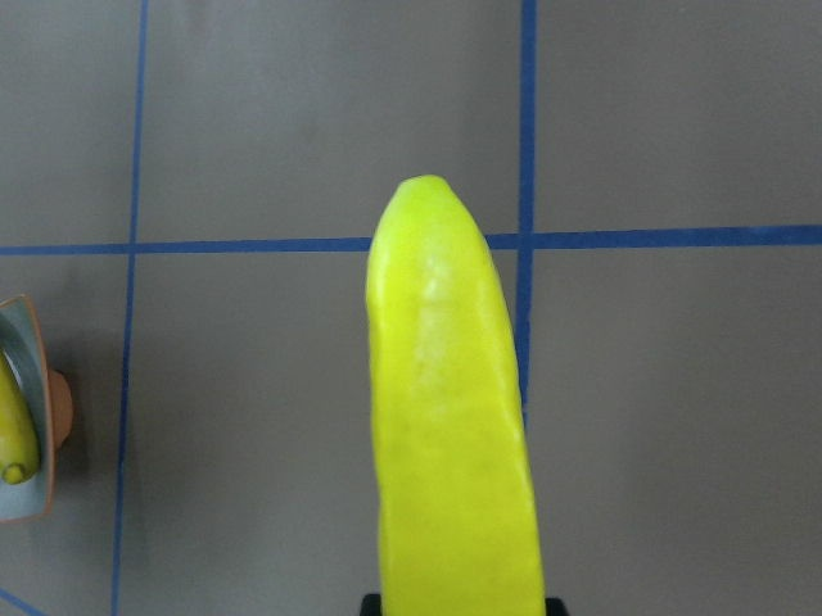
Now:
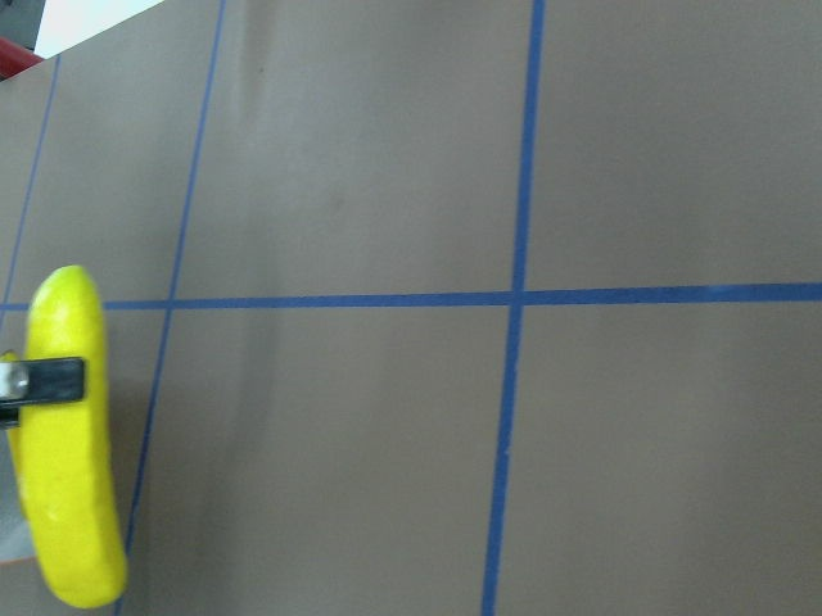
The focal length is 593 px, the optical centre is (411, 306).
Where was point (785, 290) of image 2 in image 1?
out of view
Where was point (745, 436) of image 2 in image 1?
out of view
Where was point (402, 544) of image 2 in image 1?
hidden
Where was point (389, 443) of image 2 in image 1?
hidden
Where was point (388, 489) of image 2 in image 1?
hidden
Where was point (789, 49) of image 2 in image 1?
out of view
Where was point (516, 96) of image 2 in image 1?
out of view
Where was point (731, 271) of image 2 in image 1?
out of view
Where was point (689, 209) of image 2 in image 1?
out of view
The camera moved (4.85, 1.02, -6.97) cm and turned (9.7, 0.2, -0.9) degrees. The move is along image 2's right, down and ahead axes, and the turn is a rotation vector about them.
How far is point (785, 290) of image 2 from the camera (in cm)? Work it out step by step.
Same point in image 1: out of view, so can't triangulate
Estimated depth ≈ 32.6 cm
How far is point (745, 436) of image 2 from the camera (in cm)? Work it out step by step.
Same point in image 1: out of view, so can't triangulate
Estimated depth ≈ 32.6 cm
